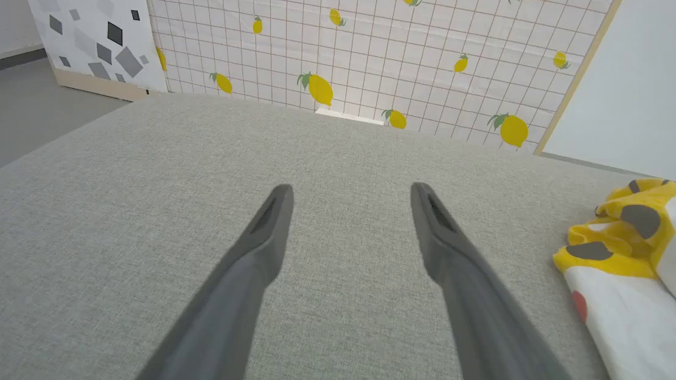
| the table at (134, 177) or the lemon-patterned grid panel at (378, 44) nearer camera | the table |
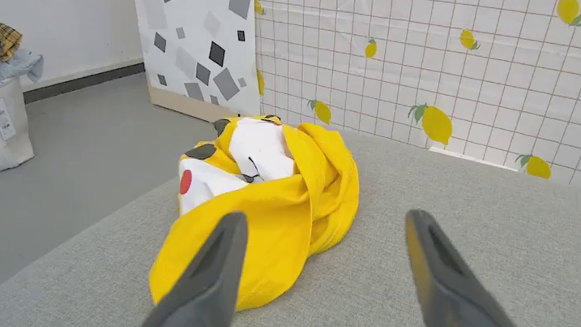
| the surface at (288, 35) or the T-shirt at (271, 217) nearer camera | the T-shirt at (271, 217) |
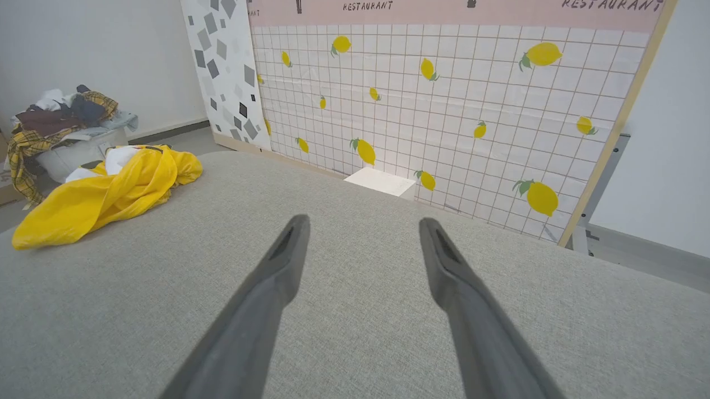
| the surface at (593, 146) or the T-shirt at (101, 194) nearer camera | the T-shirt at (101, 194) |
